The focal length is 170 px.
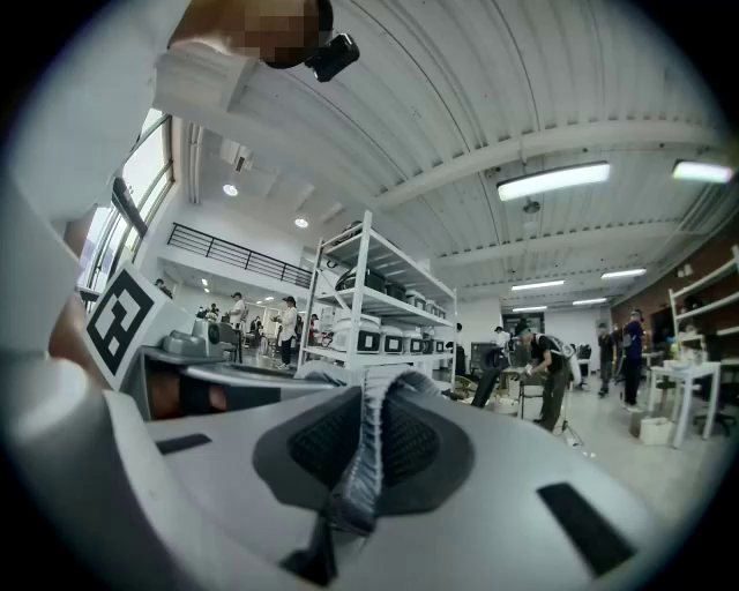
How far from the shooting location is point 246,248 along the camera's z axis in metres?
5.161

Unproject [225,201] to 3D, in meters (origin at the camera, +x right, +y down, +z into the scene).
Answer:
(-4.966, -3.228, 4.455)

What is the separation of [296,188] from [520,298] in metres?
7.445

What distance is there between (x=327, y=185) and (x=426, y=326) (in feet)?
7.671

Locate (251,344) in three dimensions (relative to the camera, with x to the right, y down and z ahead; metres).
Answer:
(-4.949, 1.986, 6.183)

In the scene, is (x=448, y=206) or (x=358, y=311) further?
(x=448, y=206)

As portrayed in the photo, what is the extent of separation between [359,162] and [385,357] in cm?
193.2

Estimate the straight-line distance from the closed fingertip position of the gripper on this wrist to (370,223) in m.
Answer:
1.180

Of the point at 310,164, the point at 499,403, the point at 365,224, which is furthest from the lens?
the point at 499,403

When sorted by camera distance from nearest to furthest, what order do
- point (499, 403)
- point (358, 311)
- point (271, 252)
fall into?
1. point (358, 311)
2. point (499, 403)
3. point (271, 252)

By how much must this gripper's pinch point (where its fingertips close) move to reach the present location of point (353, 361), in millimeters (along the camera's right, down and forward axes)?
(-93, 312, 823)

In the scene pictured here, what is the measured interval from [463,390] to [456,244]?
10.798ft

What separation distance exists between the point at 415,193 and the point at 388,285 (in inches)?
44.35

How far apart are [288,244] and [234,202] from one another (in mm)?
2445

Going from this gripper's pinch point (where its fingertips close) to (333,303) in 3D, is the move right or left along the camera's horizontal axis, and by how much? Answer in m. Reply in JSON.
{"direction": "left", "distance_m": 0.329}

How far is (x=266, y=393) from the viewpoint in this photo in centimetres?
9.8

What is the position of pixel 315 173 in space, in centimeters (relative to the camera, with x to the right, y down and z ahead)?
(-58.0, -127.0, 154.2)

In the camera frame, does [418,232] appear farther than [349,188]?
Yes

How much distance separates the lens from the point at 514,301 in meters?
4.725

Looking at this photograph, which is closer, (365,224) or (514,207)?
(365,224)

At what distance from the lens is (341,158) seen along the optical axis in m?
1.568

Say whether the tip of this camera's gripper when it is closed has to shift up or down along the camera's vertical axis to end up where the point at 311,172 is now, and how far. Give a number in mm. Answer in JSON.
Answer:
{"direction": "up", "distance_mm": 1335}

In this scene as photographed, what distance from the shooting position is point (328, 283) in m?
1.289

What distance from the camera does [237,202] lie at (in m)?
4.571

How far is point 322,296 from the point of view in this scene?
134.4 centimetres

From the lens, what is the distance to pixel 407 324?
8.364 ft

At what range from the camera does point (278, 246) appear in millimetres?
6016
